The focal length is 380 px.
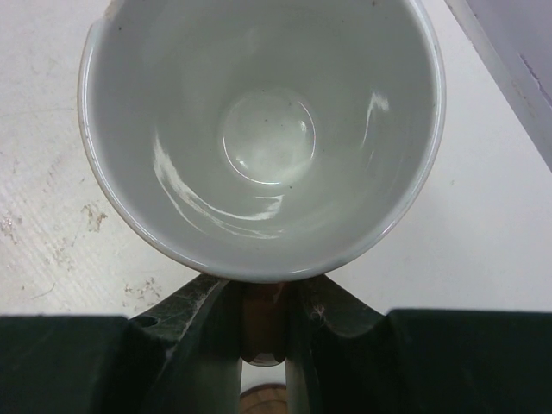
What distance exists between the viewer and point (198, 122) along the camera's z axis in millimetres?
116

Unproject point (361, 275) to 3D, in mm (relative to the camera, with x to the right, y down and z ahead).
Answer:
(71, 56, 309)

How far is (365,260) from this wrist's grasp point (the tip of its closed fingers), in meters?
0.181

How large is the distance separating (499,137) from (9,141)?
1.314ft

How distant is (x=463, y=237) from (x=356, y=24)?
0.928 ft

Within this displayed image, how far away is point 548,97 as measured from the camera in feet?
1.134

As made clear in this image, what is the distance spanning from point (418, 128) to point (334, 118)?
0.109ft

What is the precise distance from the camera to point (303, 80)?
0.118 m

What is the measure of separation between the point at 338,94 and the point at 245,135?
0.034 metres

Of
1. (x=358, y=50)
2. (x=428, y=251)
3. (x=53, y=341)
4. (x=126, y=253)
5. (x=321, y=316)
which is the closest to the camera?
(x=53, y=341)

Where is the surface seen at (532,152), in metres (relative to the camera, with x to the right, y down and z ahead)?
(0.236, -0.050, 0.344)

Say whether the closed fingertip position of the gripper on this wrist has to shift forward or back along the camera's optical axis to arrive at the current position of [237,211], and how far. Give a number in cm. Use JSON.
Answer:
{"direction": "back", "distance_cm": 3.6}

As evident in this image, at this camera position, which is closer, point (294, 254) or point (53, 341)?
point (53, 341)

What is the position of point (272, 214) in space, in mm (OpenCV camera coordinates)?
(-1, 2, 115)

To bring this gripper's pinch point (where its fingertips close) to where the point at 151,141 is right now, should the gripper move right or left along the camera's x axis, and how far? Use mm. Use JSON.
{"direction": "left", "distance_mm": 29}

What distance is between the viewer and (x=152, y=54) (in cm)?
9.4

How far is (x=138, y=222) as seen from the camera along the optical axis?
0.086m

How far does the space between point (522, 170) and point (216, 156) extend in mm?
328

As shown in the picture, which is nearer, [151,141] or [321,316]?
[321,316]

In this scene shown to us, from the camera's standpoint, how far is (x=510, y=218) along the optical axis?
0.337 m

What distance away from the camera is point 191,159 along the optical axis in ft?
0.370

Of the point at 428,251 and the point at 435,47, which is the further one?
the point at 428,251

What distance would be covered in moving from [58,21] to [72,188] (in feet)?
0.410

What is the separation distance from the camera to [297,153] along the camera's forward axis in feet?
0.421

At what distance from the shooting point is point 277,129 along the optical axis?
12.8 cm

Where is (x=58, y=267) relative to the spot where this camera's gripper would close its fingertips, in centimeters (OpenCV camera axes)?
(-15.3, 2.6, 11.7)

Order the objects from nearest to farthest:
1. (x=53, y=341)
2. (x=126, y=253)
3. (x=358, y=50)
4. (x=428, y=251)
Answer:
(x=53, y=341) → (x=358, y=50) → (x=126, y=253) → (x=428, y=251)
